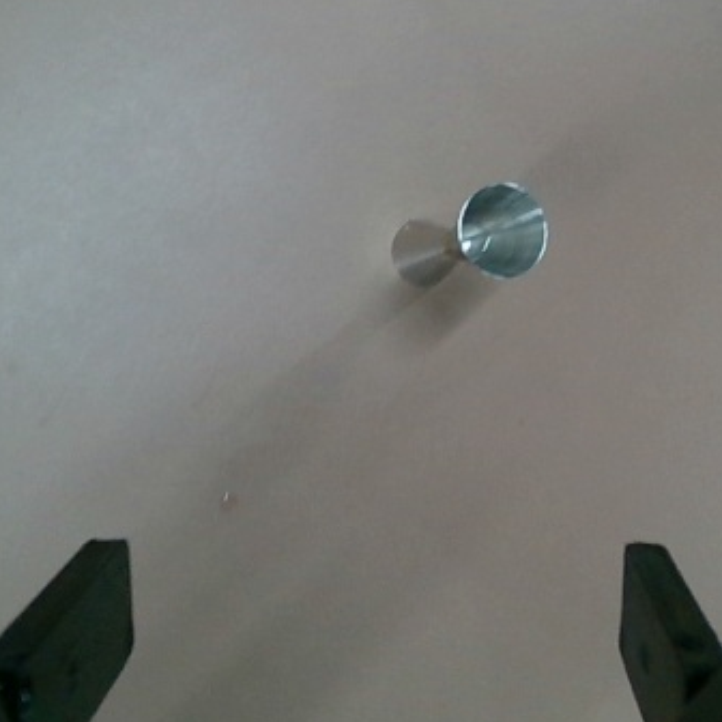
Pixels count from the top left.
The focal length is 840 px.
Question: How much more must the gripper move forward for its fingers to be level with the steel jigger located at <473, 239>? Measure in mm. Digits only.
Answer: 254

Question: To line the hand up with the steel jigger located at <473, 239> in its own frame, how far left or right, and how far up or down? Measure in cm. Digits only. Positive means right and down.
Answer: [+3.0, -4.2]

